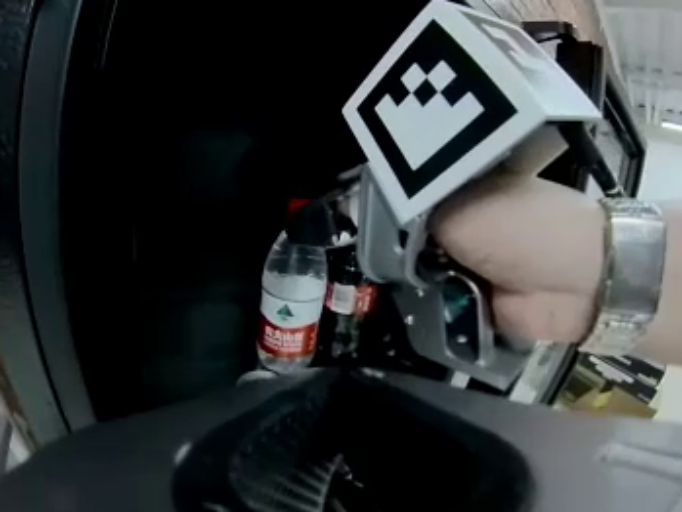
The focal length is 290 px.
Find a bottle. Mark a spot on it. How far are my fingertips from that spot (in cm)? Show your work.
Where the fingertips would meet: at (354, 365), depth ≈ 11.0 cm
Bottle: at (294, 280), depth ≈ 25.9 cm
Ahead = object depth - fingertip depth = 25.9 - 11.0 = 14.9 cm
Right of the fingertips ≈ -4.4 cm
Down from the fingertips ≈ -0.8 cm
Distance = sqrt(ahead^2 + right^2 + down^2) = sqrt(14.9^2 + (-4.4)^2 + (-0.8)^2) = 15.6 cm
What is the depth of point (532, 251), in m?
0.10
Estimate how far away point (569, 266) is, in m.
0.09
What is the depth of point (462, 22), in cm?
8.4
